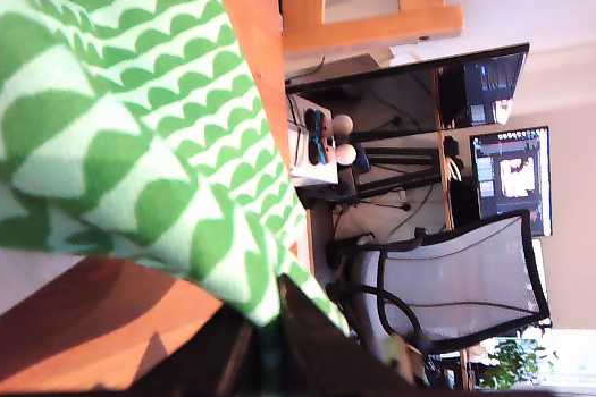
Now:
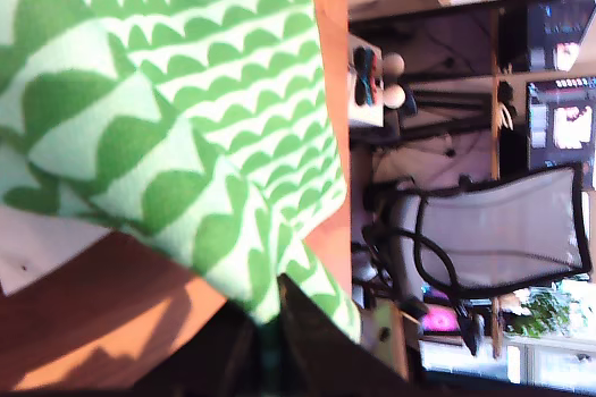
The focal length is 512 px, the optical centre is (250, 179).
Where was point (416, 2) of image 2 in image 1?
[357, 66]
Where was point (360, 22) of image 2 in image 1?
[306, 85]
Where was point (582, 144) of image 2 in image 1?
[528, 192]
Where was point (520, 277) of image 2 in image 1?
[484, 327]
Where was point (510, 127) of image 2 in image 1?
[459, 179]
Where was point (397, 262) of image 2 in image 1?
[363, 319]
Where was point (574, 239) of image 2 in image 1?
[530, 286]
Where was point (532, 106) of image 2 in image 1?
[478, 158]
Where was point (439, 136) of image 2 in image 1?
[394, 191]
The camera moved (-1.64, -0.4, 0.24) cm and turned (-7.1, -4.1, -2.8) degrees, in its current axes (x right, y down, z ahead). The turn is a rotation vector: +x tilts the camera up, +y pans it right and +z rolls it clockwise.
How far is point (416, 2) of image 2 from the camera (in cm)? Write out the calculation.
Match in image 1: (357, 66)
Lens distortion: small
Corrected for the turn = (357, 66) rotated by (7.1, 4.1, 2.8) degrees = (408, 1)
Parallax in x = 408 - 416 = -8 px, too small to triangulate
Depth ≈ 112.1 cm
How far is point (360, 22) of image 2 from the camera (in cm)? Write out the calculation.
Match in image 1: (306, 85)
Lens distortion: small
Corrected for the turn = (306, 85) rotated by (7.1, 4.1, 2.8) degrees = (352, 20)
Parallax in x = 352 - 360 = -8 px, too small to triangulate
Depth ≈ 122.3 cm
